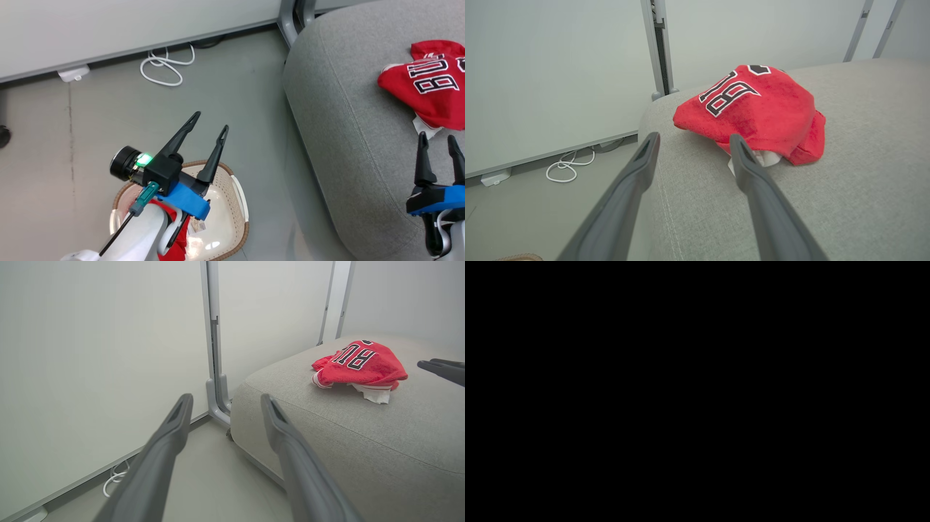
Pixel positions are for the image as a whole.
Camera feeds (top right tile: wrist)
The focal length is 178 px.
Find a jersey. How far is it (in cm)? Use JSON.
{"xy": [756, 108], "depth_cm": 17.8}
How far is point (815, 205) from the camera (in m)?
0.18
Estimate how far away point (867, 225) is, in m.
0.16
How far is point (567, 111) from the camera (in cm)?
64.0
